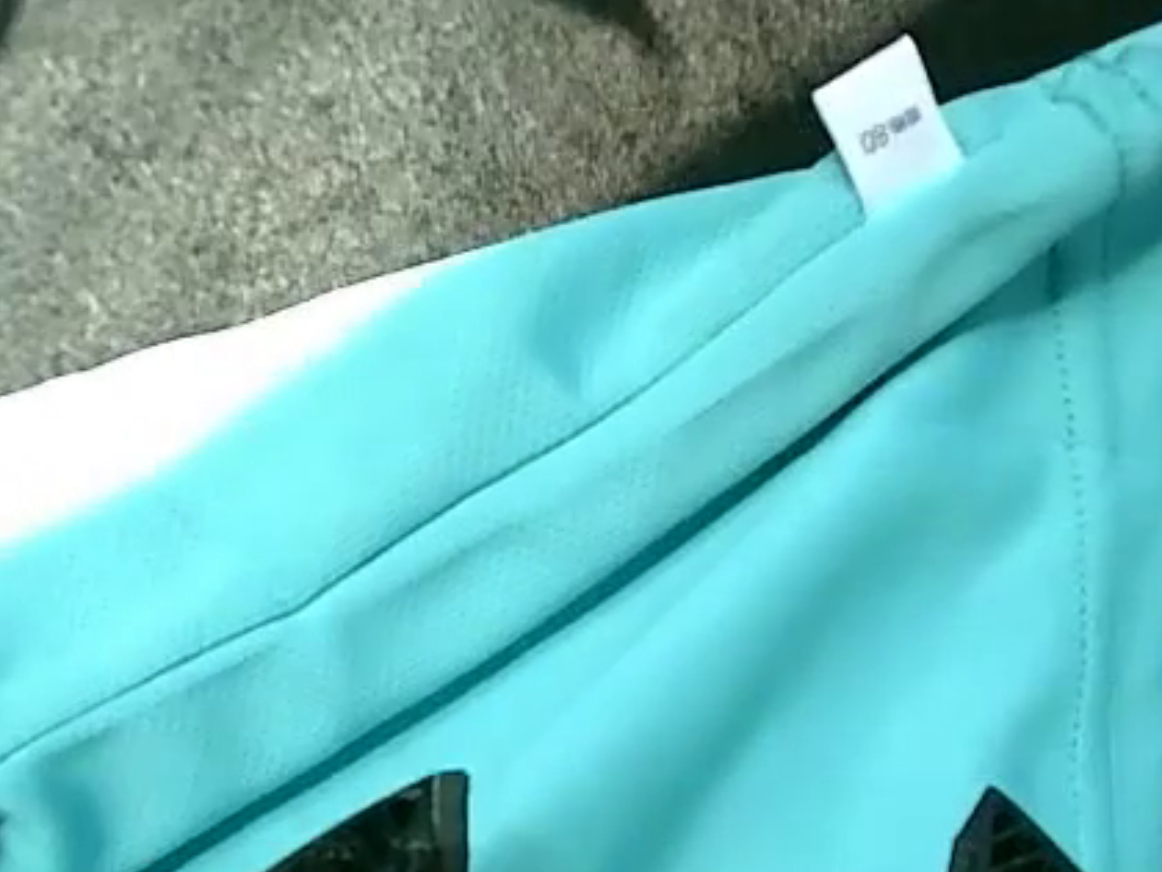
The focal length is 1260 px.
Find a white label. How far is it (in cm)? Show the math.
Location: (886, 109)
Opposite edges: (860, 65), (915, 183)
Span in pixels = √((915 - 860)² + (183 - 65)²) = 130 px
Physical span ≈ 1.6 cm
Distance = focal length · physical span / span in pixels = 1260 · 1.6 / 130 = 15.5 cm
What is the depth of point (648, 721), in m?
0.149
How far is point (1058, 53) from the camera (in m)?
0.163
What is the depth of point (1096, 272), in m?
0.160
